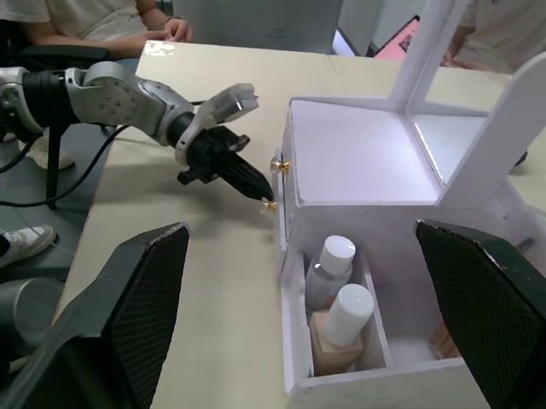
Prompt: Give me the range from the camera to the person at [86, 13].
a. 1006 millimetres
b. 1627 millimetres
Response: a.

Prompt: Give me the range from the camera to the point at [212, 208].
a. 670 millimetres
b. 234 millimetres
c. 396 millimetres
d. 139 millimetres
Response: c.

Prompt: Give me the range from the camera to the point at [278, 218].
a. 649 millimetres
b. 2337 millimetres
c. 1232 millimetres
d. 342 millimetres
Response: d.

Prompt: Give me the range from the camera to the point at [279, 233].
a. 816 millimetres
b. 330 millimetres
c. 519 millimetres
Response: b.

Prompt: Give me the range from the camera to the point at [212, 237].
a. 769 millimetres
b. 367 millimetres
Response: b.

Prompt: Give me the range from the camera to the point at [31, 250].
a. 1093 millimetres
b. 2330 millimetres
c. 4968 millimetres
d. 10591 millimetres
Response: a.

